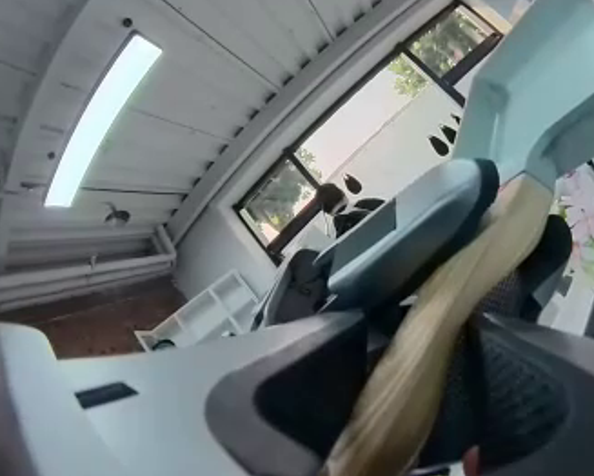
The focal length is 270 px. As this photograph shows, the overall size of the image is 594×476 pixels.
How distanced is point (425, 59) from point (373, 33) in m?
0.664

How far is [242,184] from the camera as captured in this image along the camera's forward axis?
3.179 metres

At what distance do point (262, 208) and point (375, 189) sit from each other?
1338mm

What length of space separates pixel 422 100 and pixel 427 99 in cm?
6.2

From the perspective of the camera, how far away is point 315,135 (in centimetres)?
298.8

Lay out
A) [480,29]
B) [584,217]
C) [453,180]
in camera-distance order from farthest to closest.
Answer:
[480,29]
[584,217]
[453,180]

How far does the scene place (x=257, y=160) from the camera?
2959mm

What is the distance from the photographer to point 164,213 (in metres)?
3.285

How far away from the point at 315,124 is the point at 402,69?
1.150 m

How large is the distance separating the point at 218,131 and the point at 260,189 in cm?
85.2

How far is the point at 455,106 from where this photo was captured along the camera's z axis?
2236 millimetres

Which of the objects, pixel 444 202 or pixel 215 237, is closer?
pixel 444 202

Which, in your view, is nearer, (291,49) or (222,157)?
(291,49)

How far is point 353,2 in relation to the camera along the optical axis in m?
1.976

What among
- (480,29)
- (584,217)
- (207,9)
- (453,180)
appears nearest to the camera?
(453,180)

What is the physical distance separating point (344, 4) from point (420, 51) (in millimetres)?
1020

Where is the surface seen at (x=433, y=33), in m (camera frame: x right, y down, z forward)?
(1.324, -2.259, 2.232)

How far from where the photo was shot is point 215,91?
7.301ft

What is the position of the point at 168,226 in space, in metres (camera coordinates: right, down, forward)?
(-1.541, -0.101, 3.479)

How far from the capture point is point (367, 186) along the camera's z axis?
2784mm

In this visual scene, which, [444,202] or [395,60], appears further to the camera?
[395,60]

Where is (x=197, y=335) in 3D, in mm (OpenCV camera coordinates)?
(-958, 901, 2749)

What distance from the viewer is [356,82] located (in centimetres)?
266.5
